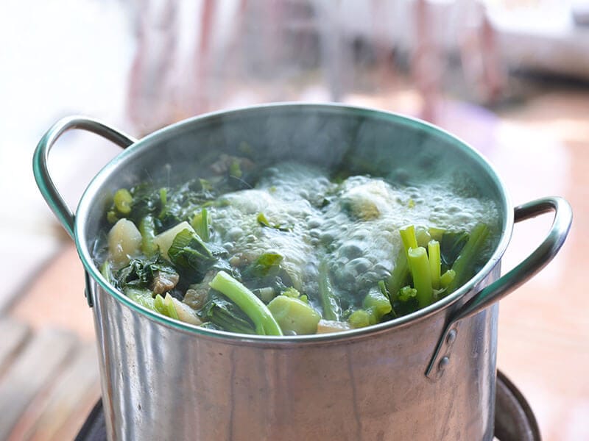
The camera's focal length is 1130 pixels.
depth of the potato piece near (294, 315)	63.0 cm
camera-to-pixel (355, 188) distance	74.8 cm
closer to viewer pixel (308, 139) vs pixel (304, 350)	pixel (304, 350)
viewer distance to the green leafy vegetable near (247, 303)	63.2 cm
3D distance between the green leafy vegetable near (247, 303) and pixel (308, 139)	19.2 cm
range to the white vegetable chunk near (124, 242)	70.6 cm
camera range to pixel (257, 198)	74.5 cm
